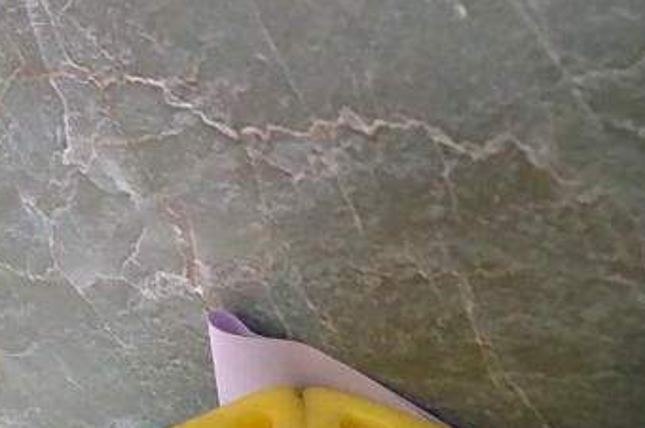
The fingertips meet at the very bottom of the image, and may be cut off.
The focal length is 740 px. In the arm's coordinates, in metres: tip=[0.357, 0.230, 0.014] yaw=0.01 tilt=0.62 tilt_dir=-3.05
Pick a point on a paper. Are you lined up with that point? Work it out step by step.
Paper: at (255, 362)
Spot straight below the gripper: (317, 421)
Error right in the image ≈ -0.007 m
Error up in the image ≈ 0.009 m
Image right, in the arm's axes = (cos(yaw), sin(yaw)) = (cos(0.01), sin(0.01)) = (1.000, 0.010)
Image up, in the arm's axes = (-sin(yaw), cos(yaw)) = (-0.010, 1.000)
Move = error right × image right + error up × image up = -0.007 × (1.000, 0.010) + 0.009 × (-0.010, 1.000) = (-0.007, 0.009) m
Target = tip + move = (0.357, 0.230) + (-0.007, 0.009) = (0.350, 0.239) m
Length of the move = √((-0.007)² + 0.009²) = 0.011 m
Lined up (within 0.02 m)? 0.011 < 0.02, so yes
